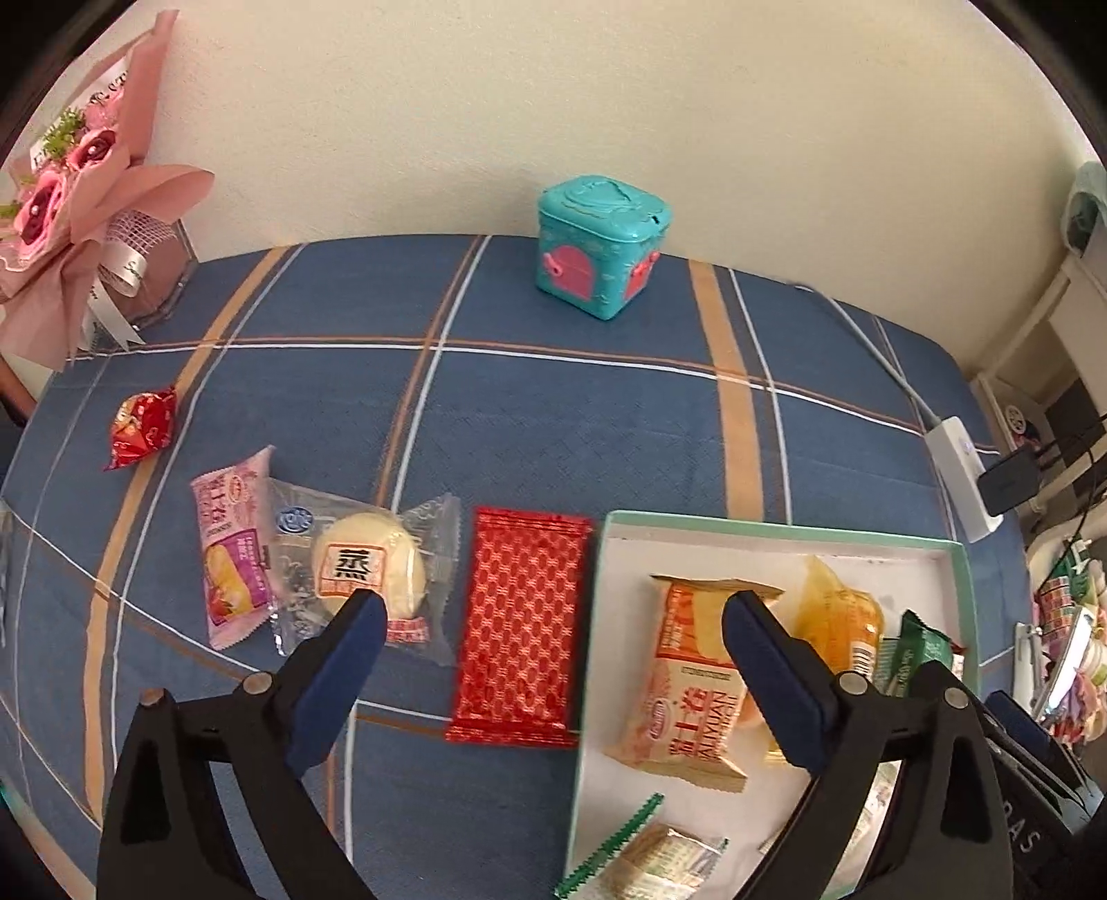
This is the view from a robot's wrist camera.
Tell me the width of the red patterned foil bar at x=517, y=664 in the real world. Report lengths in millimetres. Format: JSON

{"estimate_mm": 53}

